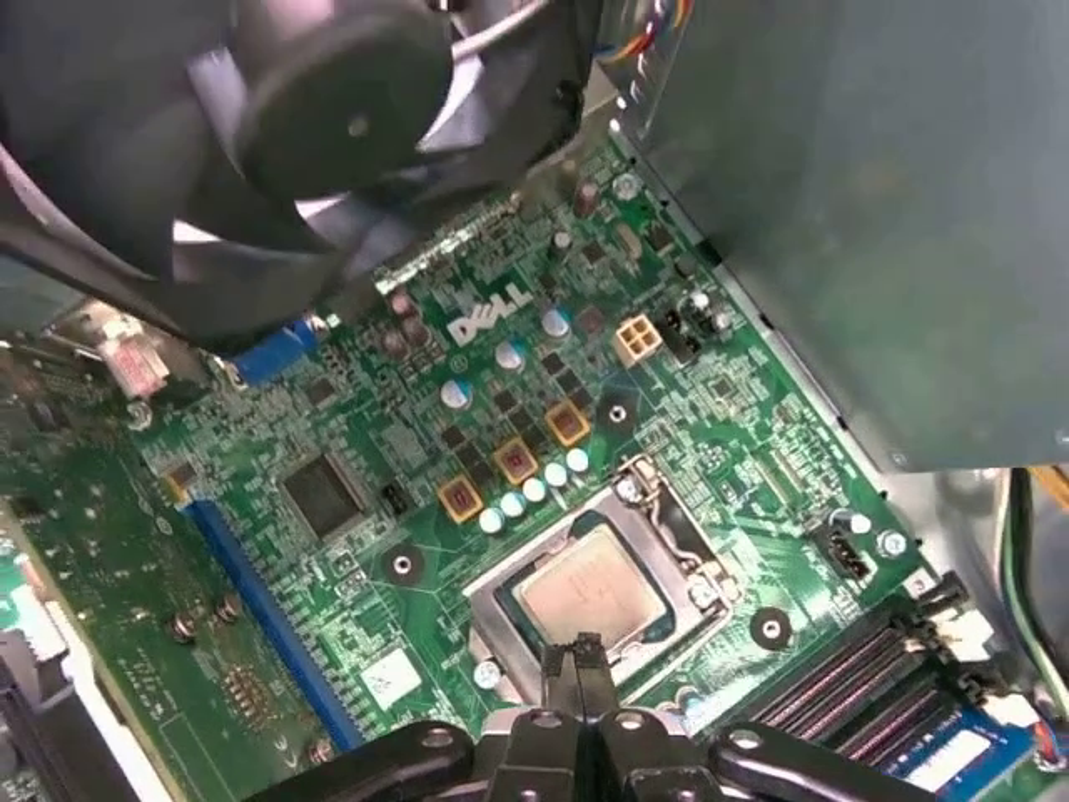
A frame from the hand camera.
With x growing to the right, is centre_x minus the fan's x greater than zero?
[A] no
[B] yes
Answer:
B
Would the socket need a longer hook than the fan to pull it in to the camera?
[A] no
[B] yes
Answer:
B
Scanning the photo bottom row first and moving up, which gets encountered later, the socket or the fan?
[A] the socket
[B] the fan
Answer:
B
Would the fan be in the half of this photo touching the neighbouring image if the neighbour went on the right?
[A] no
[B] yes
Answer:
A
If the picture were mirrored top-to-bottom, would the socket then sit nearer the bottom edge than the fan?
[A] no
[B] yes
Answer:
A
